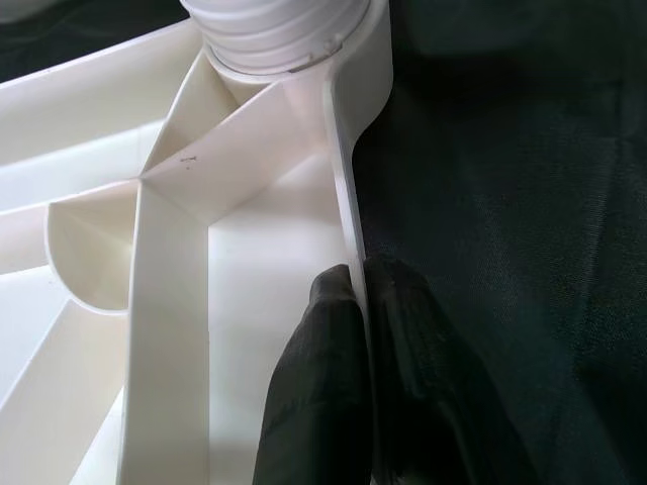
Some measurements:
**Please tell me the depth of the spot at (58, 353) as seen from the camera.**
about 13.1 cm

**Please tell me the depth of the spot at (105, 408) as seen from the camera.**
about 12.9 cm

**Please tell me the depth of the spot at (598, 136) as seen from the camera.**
about 13.0 cm

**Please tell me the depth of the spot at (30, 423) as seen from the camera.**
about 12.4 cm

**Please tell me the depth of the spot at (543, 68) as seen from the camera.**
about 14.2 cm

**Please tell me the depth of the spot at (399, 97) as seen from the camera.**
about 15.0 cm

